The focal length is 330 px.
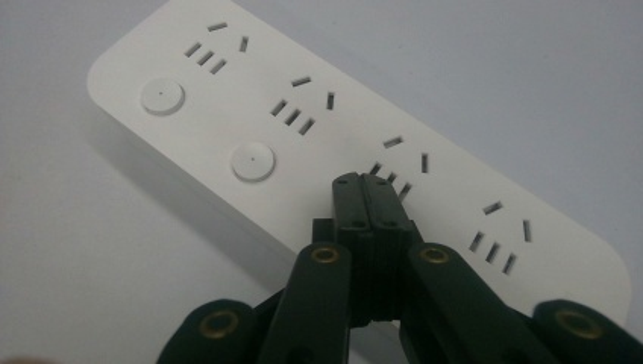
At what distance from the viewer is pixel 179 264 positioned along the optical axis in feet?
0.42

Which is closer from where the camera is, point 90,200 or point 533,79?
point 90,200

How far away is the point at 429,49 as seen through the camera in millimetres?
176

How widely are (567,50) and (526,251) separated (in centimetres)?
14.1

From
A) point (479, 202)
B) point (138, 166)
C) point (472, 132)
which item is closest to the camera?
point (479, 202)

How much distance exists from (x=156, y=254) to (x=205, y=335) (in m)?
0.09

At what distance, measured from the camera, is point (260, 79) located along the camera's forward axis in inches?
4.87

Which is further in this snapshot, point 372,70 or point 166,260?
point 372,70

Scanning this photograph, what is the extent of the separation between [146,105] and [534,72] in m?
0.19

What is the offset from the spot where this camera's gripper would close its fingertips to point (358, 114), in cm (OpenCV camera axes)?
(0.5, -3.1, 1.0)

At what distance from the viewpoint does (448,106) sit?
16.5 centimetres

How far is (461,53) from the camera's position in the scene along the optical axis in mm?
177

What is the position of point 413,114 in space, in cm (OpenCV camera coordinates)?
(4.5, -3.3, 16.2)

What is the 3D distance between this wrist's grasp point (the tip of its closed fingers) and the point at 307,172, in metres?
0.02

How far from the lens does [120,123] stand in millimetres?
115

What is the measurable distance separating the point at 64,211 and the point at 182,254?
5.1 centimetres

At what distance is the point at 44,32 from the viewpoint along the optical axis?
0.16m

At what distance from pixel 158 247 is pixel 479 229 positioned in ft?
0.40

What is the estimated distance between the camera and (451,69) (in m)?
0.17

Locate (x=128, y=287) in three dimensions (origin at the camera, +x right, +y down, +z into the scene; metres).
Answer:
(-0.074, 0.040, 0.125)

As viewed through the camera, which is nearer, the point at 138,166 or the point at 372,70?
the point at 138,166

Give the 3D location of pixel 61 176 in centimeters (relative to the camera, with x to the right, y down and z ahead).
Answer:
(-10.9, -0.2, 13.7)

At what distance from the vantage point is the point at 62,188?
135 millimetres

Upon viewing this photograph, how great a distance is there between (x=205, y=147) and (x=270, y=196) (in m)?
0.03

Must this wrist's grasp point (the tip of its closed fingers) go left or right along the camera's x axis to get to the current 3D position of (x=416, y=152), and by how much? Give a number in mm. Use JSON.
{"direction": "right", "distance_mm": 26}

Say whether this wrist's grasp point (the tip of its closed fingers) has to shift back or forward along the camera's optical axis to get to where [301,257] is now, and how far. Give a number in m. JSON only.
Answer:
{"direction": "back", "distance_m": 0.042}

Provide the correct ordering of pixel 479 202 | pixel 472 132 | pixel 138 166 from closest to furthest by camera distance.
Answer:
1. pixel 479 202
2. pixel 138 166
3. pixel 472 132
